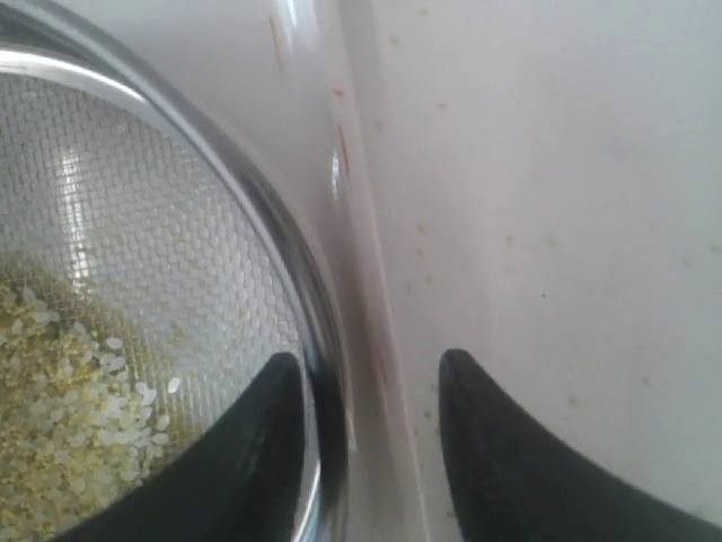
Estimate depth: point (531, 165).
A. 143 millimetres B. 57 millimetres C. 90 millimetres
A.
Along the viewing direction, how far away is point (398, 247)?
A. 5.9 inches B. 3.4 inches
A.
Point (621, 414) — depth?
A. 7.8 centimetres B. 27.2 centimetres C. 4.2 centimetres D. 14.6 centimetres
D.
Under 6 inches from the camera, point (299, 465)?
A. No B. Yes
B.
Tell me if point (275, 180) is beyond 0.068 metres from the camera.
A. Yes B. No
A.
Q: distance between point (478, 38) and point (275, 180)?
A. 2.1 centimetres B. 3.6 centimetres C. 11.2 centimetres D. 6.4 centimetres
D.
